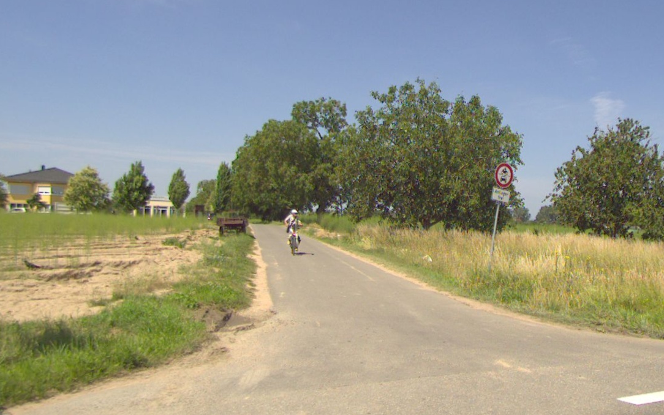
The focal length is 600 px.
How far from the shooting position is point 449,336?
8.55 m

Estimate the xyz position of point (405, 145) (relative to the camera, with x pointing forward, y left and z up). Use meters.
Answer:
(30.04, -3.69, 2.97)

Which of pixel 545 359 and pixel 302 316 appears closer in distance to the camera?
pixel 545 359

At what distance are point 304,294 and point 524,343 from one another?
5754mm

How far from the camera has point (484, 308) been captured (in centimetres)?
1155

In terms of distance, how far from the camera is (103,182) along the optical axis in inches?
3275

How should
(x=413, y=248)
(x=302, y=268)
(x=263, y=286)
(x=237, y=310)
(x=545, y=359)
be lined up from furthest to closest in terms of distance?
(x=413, y=248) > (x=302, y=268) > (x=263, y=286) > (x=237, y=310) > (x=545, y=359)

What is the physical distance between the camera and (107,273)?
14371mm

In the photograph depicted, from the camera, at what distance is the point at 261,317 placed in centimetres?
1027

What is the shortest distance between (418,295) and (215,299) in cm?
428

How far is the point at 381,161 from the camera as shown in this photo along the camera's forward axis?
2998 centimetres

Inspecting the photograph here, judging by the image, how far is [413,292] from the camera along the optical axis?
13.5 m

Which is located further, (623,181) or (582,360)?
(623,181)

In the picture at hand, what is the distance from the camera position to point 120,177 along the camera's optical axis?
83.6 metres

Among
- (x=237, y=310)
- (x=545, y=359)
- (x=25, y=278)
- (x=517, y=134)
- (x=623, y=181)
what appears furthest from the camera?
(x=623, y=181)

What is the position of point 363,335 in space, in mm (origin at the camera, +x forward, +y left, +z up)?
(8664, -465, -1775)

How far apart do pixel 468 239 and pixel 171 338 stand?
62.4 ft

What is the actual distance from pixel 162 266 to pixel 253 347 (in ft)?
30.0

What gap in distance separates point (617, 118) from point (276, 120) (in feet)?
125

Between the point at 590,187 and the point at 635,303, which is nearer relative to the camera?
the point at 635,303

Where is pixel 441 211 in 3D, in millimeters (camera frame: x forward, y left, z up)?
(30312, -5610, -179)

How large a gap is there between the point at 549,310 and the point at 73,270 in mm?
10344

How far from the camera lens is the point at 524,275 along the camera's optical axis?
13037 millimetres
